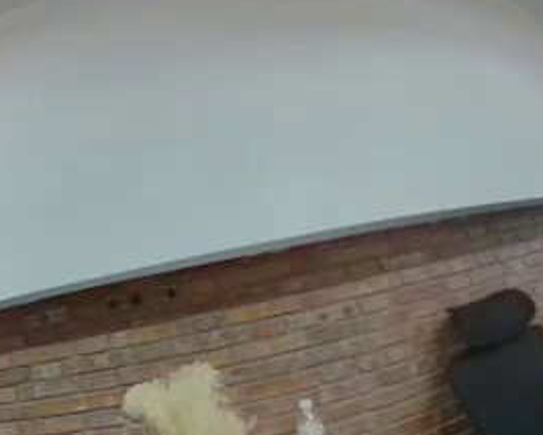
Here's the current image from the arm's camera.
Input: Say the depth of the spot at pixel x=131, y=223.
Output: 816 mm
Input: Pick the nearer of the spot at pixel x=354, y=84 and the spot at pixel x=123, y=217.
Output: the spot at pixel x=123, y=217
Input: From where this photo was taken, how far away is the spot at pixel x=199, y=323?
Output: 866 mm
